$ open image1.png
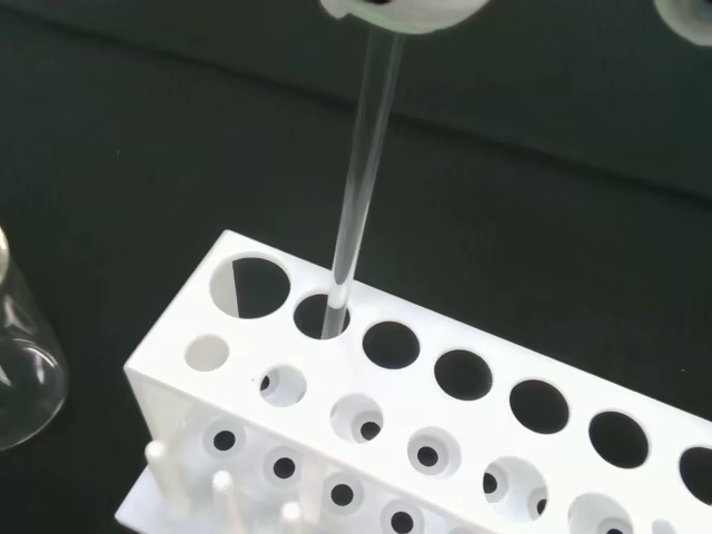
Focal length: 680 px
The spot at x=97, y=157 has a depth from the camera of 420 millimetres.
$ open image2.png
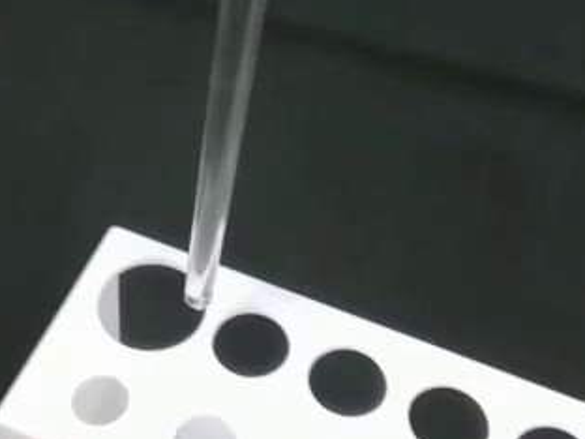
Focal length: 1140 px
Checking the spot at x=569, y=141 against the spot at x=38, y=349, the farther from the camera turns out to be the spot at x=569, y=141.
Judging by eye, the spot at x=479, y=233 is 473 millimetres from the camera.
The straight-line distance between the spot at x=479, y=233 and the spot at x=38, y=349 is 210 millimetres.
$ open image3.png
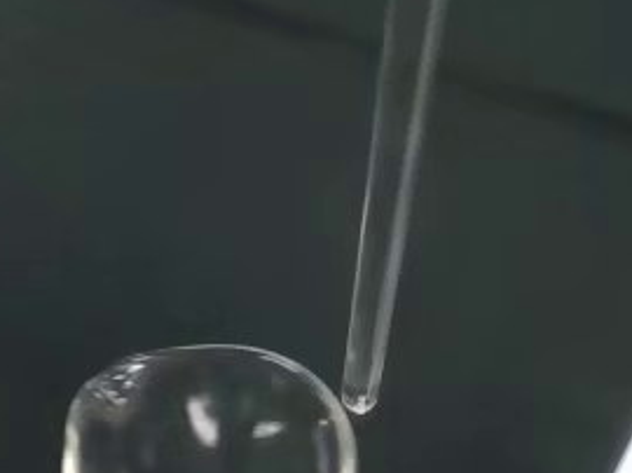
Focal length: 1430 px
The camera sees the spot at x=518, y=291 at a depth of 507 millimetres.
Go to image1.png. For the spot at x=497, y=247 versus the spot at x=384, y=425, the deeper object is the spot at x=497, y=247.
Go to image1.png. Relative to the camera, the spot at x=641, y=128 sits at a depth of 477 millimetres.
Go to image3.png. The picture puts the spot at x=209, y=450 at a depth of 389 millimetres.
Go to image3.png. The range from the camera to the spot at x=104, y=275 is 508 millimetres.
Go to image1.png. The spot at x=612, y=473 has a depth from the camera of 241 millimetres.
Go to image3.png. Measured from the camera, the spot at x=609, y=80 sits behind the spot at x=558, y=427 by 112 millimetres.
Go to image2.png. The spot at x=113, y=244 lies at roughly 352 millimetres from the camera.
